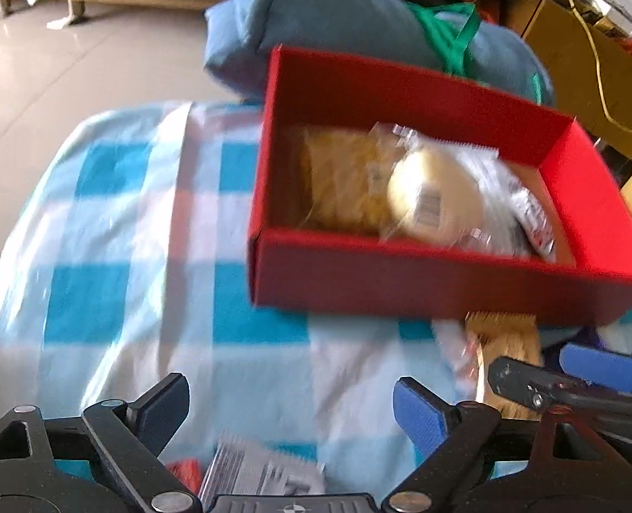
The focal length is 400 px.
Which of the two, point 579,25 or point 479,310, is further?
point 579,25

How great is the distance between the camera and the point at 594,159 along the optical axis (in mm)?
285

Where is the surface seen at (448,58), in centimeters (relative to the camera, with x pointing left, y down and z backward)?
(-12.7, -19.0, -33.8)

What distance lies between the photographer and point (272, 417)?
0.660 ft

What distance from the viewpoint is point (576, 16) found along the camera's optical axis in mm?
578

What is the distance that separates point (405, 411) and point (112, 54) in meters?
0.98

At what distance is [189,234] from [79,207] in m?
0.09

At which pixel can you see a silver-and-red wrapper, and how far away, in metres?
[263,471], 0.183 metres

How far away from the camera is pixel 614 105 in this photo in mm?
679

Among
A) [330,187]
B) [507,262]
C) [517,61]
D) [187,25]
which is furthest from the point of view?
[187,25]

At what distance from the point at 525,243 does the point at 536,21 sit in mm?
666

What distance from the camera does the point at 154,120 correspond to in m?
0.30

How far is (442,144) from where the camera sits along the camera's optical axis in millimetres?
319

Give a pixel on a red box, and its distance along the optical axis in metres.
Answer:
[403, 282], 0.203 metres

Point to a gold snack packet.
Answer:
(508, 353)

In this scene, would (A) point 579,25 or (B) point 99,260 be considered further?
(A) point 579,25

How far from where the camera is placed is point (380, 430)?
20.7cm

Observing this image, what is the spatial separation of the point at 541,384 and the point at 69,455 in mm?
167

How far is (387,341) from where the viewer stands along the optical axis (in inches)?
9.26

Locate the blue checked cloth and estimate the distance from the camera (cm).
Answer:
(122, 261), 23.1 cm

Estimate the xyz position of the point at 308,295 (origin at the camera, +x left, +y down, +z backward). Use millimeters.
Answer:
(4, 21, -214)
